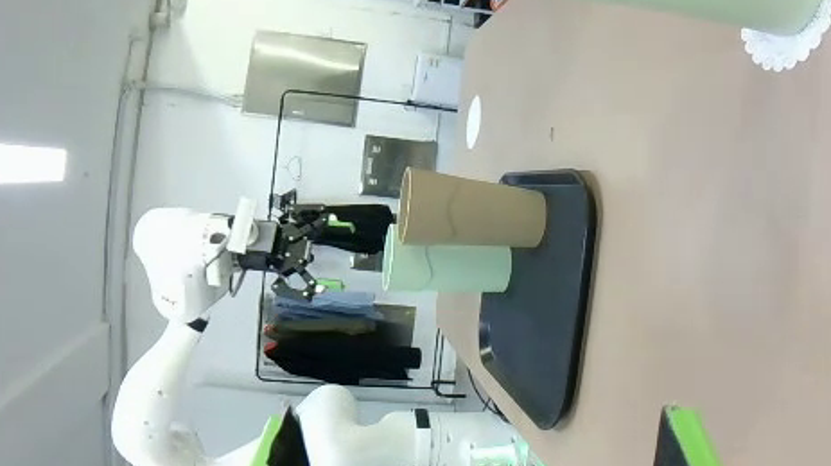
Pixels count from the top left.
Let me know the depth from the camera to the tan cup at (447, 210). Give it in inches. It's 27.1 inches away.
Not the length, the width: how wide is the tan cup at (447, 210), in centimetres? 6.8 centimetres wide.
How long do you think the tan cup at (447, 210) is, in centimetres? Around 16.0 centimetres, longest side.
